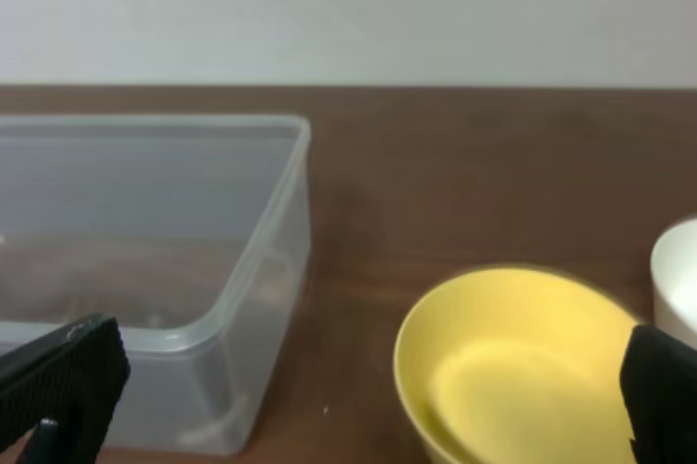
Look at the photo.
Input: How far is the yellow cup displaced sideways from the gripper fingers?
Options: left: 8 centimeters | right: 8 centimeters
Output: right: 8 centimeters
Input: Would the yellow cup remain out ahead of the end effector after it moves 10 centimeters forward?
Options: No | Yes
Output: Yes
